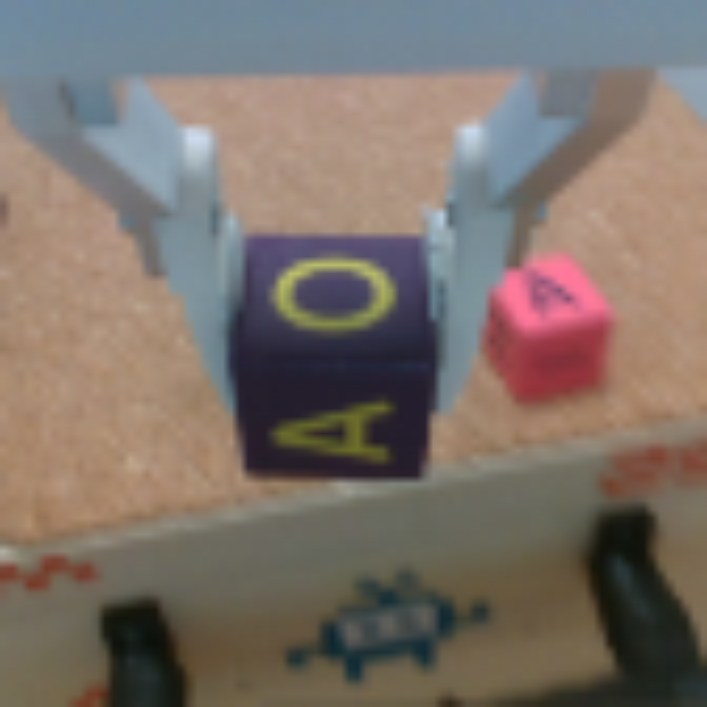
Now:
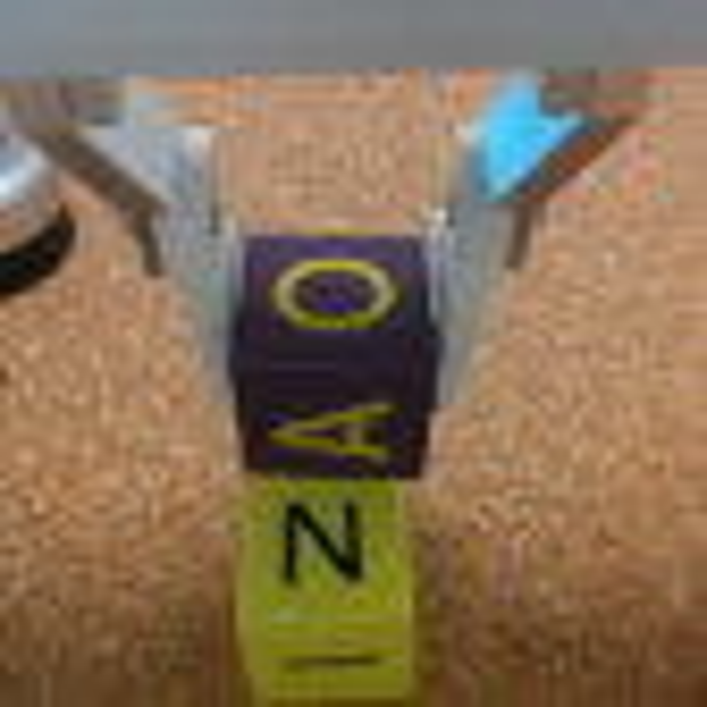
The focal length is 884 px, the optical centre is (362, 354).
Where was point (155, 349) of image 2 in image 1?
[93, 255]
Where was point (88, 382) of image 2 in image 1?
[54, 282]
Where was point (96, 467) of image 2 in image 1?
[82, 325]
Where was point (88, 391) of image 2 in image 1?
[56, 287]
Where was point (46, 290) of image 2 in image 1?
out of view
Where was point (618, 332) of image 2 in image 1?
[393, 185]
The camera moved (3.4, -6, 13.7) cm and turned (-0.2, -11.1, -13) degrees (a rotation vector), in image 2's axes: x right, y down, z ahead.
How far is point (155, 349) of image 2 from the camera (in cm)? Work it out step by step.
Match in image 1: (93, 255)
Lens distortion: small
Without the rotation = (93, 255) rotated by (0.2, 11.1, 13) degrees = (298, 218)
Parallax in x = 298 - 155 = 143 px
Pixels from centre = 298 - 362 = -64 px
Depth = (focal length × move right - pixels from centre × move ahead) / parallax = (884 × 3.4 - (-64) × 13.7) / 143 = (3005.6 - (-876.8)) / 143 = 3882.4 / 143 = 27.1 cm
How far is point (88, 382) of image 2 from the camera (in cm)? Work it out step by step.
Match in image 1: (54, 282)
Lens distortion: small
Without the rotation = (54, 282) rotated by (0.2, 11.1, 13) degrees = (258, 236)
Parallax in x = 258 - 88 = 170 px
Pixels from centre = 258 - 362 = -104 px
Depth = (focal length × move right - pixels from centre × move ahead) / parallax = (884 × 3.4 - (-104) × 13.7) / 170 = (3005.6 - (-1424.8)) / 170 = 4430.4 / 170 = 26.1 cm
